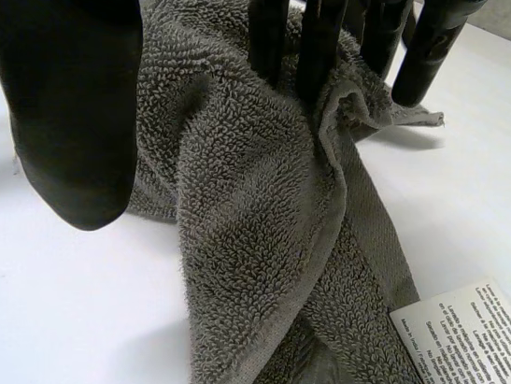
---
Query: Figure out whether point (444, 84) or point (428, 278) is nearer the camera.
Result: Point (428, 278)
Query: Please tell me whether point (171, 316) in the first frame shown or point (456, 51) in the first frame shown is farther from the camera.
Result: Point (456, 51) in the first frame shown
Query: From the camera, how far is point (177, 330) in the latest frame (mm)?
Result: 180 mm
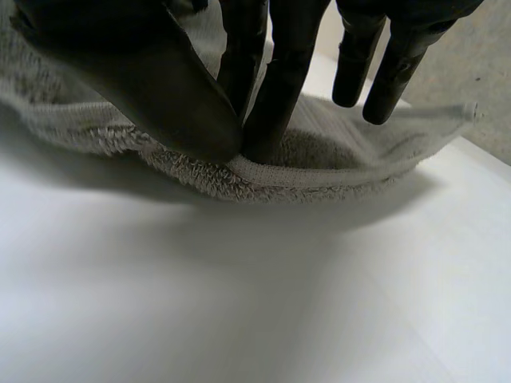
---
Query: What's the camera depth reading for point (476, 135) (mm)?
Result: 595 mm
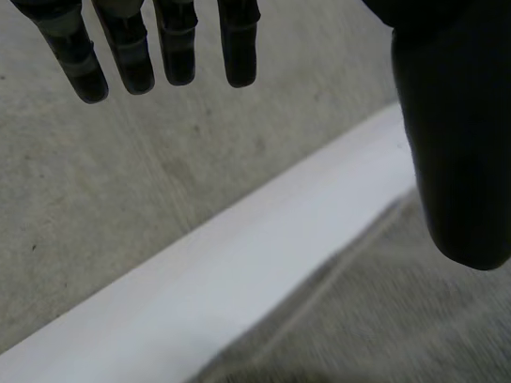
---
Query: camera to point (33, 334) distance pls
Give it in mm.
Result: 473 mm
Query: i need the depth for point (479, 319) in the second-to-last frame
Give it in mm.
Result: 151 mm
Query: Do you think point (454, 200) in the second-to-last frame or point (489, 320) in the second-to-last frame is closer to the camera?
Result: Point (489, 320) in the second-to-last frame
